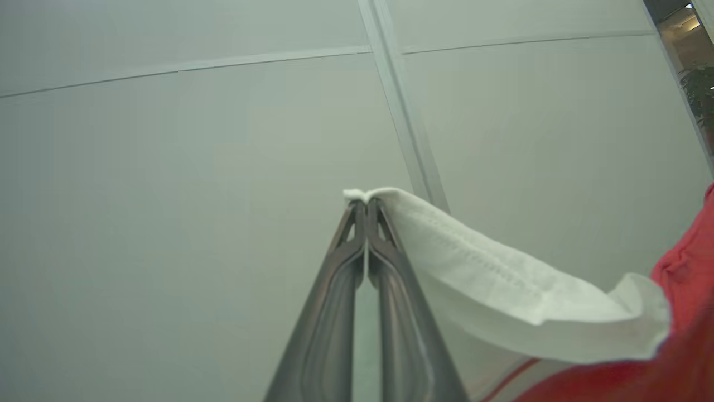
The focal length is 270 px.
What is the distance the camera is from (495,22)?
1.732 feet

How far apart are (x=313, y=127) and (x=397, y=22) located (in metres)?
0.26

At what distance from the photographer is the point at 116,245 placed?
1.177ft

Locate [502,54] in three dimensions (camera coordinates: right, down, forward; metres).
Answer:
(0.283, -0.270, 0.519)

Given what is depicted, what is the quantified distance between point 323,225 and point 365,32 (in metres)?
0.34

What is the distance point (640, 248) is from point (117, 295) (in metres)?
0.90

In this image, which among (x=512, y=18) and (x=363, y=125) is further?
(x=512, y=18)

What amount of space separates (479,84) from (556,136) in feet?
0.60

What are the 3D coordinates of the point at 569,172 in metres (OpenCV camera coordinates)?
(0.403, -0.039, 0.504)

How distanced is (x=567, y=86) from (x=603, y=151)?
15.1cm

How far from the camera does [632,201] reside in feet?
1.71

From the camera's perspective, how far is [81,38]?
0.39 m

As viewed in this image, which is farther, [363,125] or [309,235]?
[363,125]

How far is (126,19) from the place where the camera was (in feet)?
1.35

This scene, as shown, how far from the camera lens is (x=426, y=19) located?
502 millimetres

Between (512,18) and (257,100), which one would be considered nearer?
(257,100)

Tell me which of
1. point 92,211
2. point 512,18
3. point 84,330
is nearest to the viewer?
point 84,330

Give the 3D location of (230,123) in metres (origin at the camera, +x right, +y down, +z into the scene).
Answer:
(-0.193, -0.107, 0.414)

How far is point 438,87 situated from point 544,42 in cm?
28.0

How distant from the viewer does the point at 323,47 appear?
458 mm

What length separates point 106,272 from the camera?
1.147 feet

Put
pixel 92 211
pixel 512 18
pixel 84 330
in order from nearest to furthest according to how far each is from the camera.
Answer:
1. pixel 84 330
2. pixel 92 211
3. pixel 512 18

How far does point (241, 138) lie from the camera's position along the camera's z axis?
16.26 inches
